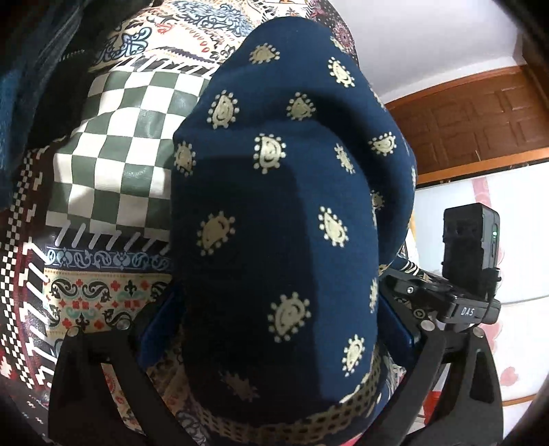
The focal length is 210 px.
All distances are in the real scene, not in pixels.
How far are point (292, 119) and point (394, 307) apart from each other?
86 millimetres

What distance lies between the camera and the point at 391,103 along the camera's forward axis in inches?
61.72

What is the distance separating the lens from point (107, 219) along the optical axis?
0.250 feet

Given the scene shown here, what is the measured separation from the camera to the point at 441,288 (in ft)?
0.365

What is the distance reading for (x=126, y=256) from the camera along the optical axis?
86 millimetres

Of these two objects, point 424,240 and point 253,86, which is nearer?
point 253,86

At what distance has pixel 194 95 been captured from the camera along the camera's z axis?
0.096 metres

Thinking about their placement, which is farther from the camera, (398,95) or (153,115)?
(398,95)

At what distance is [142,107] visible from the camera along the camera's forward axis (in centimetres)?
8.0

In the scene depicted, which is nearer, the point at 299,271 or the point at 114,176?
the point at 299,271

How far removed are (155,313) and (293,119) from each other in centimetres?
9.2

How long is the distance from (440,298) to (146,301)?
17.5 cm

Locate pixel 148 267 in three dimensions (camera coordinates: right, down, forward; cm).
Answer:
(-6.6, 2.4, 9.4)

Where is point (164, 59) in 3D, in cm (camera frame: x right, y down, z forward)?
(-6.6, -9.6, 8.5)

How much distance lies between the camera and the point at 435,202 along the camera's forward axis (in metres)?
0.918

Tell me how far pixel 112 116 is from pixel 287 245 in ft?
0.349

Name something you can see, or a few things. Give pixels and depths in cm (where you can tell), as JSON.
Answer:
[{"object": "wooden door", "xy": [474, 120]}, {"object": "patchwork bedspread", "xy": [113, 144], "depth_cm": 7.4}, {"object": "large navy garment", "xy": [275, 213]}]

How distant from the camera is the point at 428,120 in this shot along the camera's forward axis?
1303 millimetres
